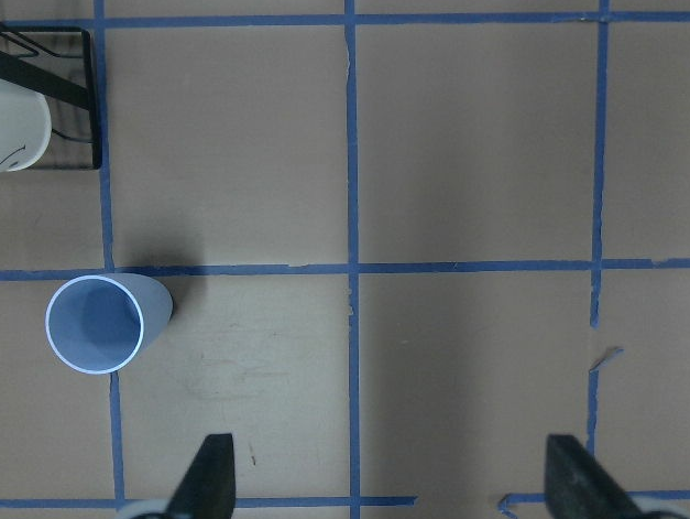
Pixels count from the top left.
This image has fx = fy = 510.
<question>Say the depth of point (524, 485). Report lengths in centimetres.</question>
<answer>52.0</answer>
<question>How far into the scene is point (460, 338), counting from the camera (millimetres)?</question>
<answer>508</answer>
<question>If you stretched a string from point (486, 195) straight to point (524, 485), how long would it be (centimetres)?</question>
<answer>29.9</answer>
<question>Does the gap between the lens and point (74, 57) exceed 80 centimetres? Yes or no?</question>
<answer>no</answer>
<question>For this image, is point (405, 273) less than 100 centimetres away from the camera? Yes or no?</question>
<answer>yes</answer>
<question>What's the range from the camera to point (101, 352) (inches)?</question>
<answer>17.7</answer>
